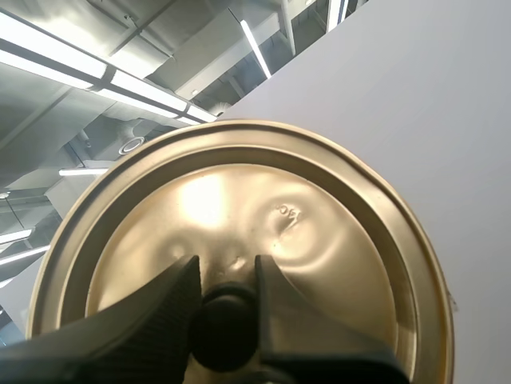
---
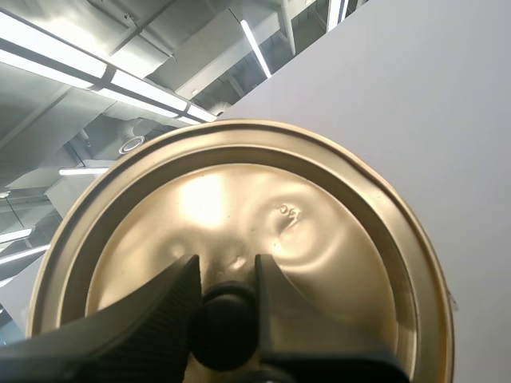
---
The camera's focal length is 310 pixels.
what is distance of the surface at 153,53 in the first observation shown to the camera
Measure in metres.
Approximately 1.253 metres.

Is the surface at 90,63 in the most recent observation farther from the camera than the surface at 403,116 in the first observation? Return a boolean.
True

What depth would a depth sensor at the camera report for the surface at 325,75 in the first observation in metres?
Approximately 0.296 metres.

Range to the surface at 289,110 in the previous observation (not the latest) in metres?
Approximately 0.299 metres.

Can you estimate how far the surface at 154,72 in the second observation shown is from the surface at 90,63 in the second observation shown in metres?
Approximately 0.601 metres.

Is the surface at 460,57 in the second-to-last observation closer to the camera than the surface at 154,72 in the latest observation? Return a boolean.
True

